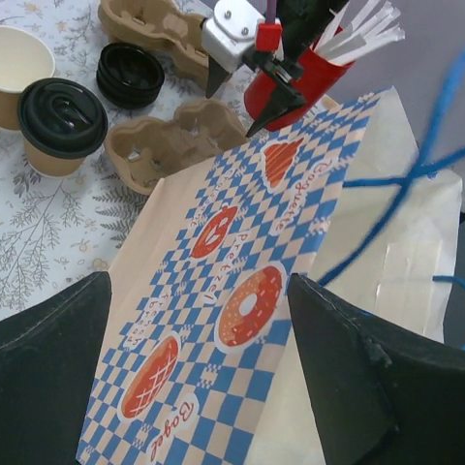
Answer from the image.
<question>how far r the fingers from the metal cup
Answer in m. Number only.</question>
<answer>Metal cup not visible</answer>
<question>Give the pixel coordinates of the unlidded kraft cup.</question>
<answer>(5,60)</answer>
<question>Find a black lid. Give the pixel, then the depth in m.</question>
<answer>(60,120), 0.369 m</answer>
